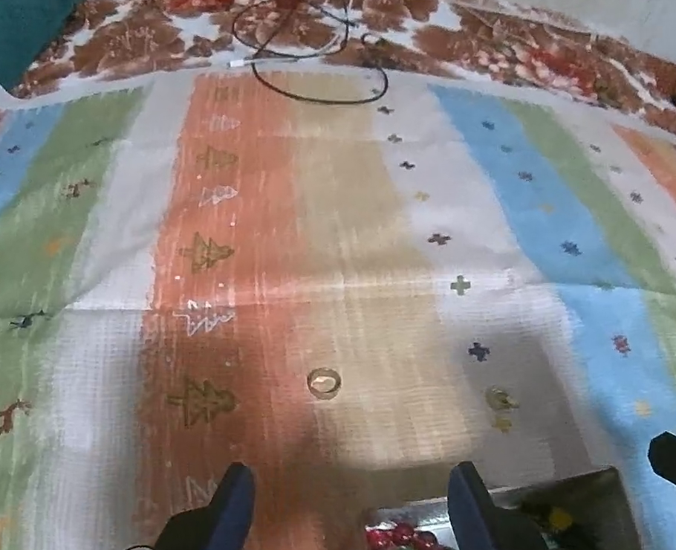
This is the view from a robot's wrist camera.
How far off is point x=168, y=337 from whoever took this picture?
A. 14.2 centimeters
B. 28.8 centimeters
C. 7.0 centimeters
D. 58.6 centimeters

B

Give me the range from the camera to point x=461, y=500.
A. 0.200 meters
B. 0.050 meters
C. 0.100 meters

C

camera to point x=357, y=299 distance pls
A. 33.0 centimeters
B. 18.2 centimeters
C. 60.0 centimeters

A

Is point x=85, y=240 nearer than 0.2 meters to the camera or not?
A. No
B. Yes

A

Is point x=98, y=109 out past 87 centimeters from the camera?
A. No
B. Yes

A

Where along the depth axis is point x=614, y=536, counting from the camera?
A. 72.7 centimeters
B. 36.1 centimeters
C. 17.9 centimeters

C

